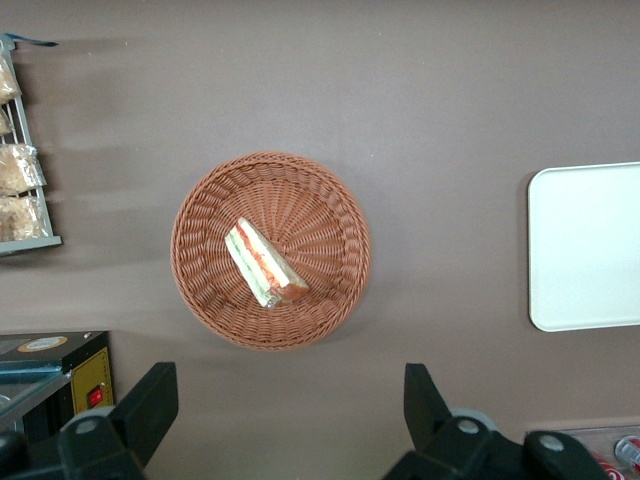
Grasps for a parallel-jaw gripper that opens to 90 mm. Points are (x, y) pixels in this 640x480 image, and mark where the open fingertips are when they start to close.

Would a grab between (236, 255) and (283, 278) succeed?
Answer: No

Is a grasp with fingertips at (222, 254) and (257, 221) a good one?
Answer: No

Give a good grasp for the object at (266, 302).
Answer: [[241, 285], [278, 248]]

